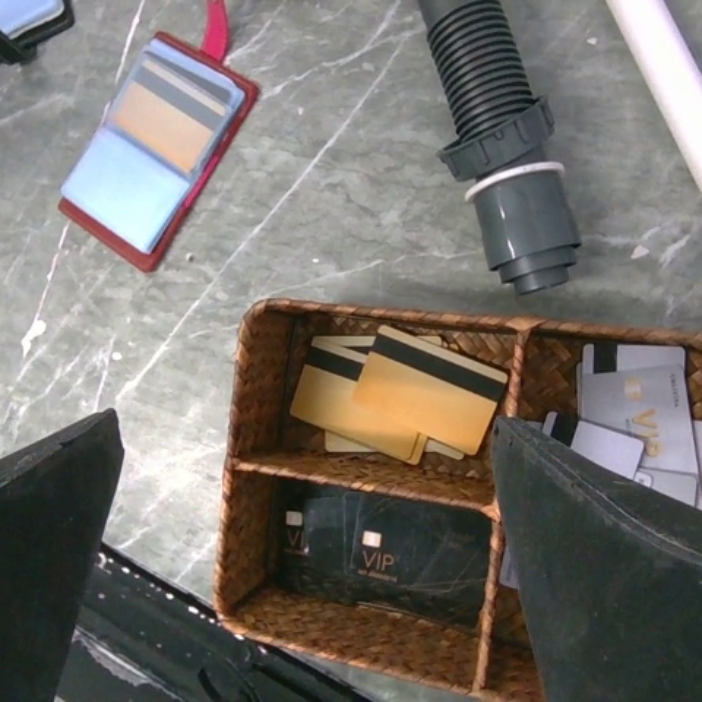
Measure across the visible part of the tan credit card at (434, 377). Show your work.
True size ~ 5.2 cm
Endpoints: (414, 427), (445, 350)
Size in pixels = sqrt((445 - 414)**2 + (427 - 350)**2) = 83 px
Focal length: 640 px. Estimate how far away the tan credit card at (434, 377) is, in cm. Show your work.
Depth = focal length * true size / size in pixels = 640 * 5.2 / 83 = 40.1 cm
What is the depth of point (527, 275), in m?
0.357
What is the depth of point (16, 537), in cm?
10.0
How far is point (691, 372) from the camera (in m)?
0.358
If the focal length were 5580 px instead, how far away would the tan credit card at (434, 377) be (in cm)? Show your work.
Depth = focal length * true size / size in pixels = 5580 * 5.2 / 83 = 349.6 cm
